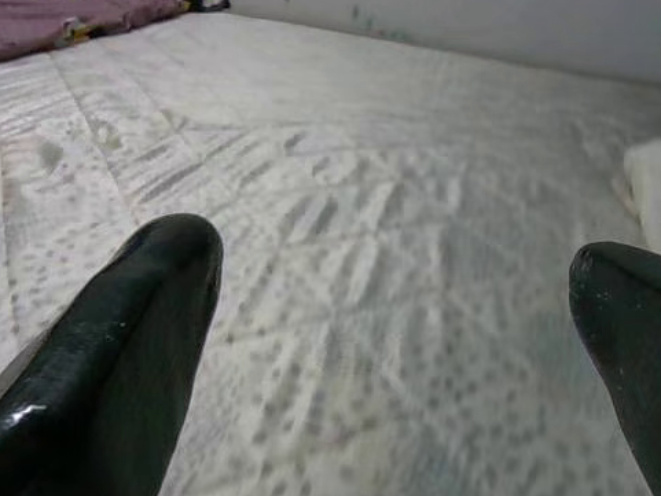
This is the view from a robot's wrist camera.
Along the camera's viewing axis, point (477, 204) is 59.9 cm out.
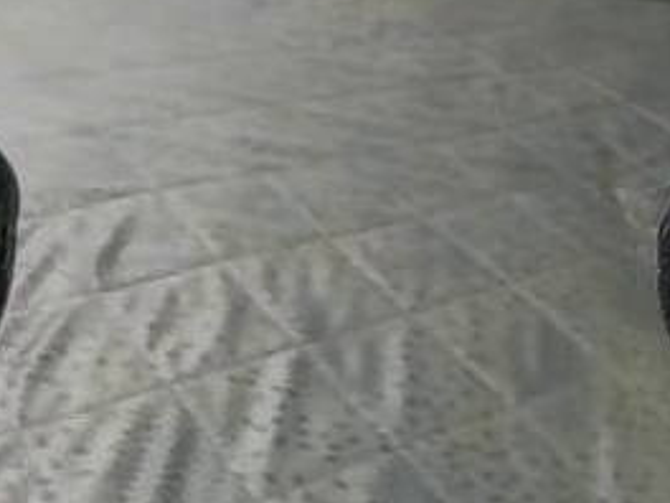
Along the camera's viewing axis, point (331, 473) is 60.4 cm out.
